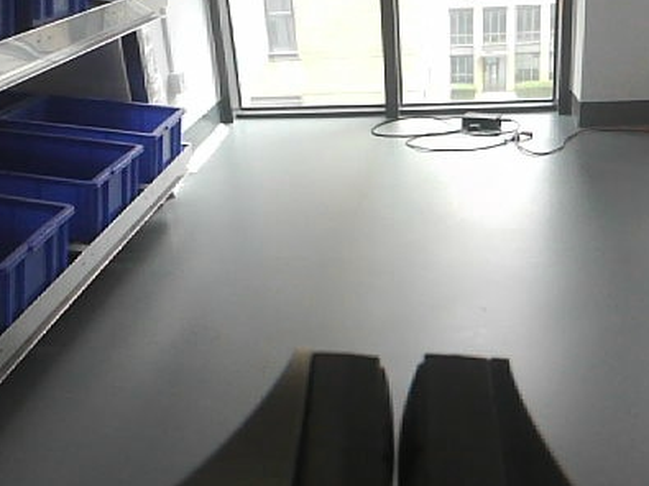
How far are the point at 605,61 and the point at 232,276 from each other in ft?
6.458

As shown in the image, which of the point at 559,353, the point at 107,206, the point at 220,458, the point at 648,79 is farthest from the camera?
the point at 648,79

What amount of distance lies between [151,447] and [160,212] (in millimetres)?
1358

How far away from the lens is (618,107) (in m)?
3.409

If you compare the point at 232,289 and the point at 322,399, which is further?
the point at 232,289

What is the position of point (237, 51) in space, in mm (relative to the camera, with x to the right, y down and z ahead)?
(-397, -878, 3757)

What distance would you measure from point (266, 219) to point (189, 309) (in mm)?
635

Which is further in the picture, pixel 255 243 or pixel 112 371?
pixel 255 243

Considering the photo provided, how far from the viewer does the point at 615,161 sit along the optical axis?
2988 mm

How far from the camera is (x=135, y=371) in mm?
1886

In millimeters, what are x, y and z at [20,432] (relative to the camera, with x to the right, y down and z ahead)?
(-613, 385, 1709)

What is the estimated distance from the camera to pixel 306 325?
2.021m

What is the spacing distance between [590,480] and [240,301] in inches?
41.34

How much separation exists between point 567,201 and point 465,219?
1.193 feet

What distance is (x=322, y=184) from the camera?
117.97 inches

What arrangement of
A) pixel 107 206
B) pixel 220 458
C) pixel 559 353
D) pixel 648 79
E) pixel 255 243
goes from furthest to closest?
1. pixel 648 79
2. pixel 255 243
3. pixel 107 206
4. pixel 559 353
5. pixel 220 458

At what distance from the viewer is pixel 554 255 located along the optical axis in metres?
2.270

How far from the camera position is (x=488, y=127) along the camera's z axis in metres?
3.477

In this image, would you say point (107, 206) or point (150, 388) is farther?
point (107, 206)

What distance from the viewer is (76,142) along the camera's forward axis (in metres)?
2.317

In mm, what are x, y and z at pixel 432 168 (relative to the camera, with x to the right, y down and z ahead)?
(412, -284, 3064)

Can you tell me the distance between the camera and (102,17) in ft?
7.213

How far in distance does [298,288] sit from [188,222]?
685 mm
